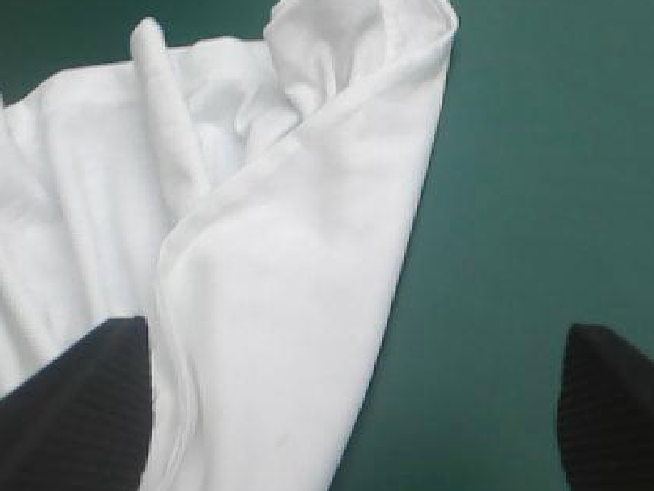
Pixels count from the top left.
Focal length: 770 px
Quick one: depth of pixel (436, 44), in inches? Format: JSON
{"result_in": 12.9}
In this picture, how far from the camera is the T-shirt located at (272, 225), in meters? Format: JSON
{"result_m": 0.305}
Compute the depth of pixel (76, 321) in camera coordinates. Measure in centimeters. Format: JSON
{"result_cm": 30.6}
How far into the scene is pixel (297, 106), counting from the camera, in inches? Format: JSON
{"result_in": 12.8}
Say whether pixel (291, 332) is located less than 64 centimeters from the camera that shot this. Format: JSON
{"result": true}
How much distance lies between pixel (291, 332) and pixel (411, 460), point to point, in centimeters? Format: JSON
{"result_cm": 6.6}
